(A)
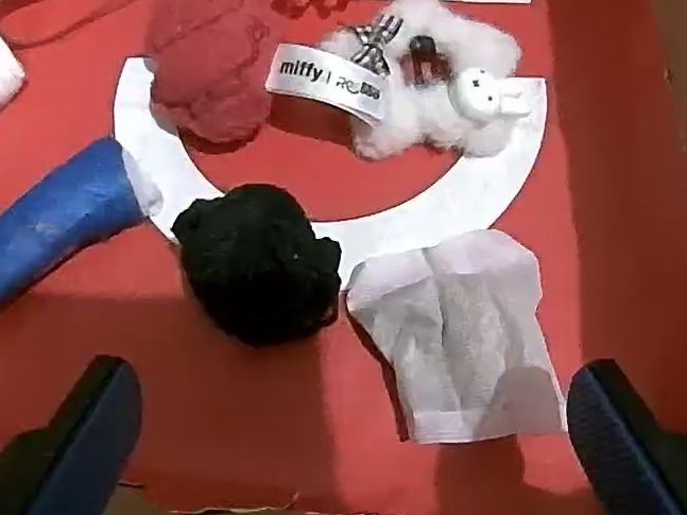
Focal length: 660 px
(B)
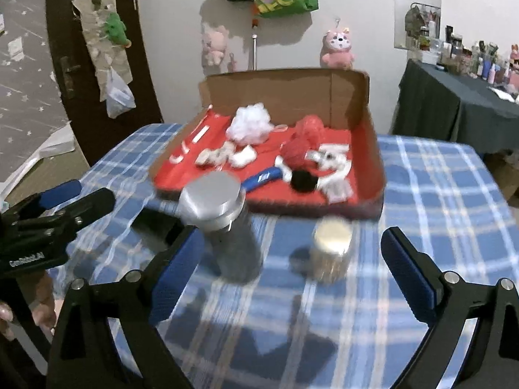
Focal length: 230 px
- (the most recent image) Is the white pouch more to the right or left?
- left
